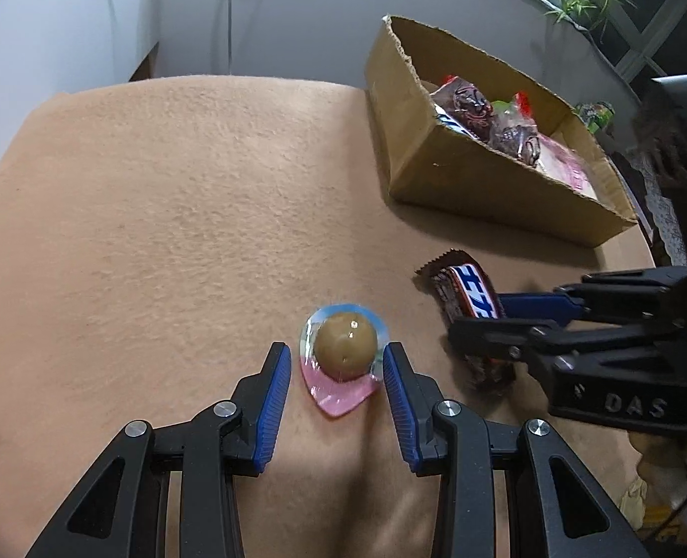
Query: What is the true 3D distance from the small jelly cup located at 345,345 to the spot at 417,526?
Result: ~3.8 inches
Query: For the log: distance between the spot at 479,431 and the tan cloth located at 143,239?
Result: Estimated: 6.0 inches.
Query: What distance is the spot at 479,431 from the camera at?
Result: Estimated at 2.6 inches.
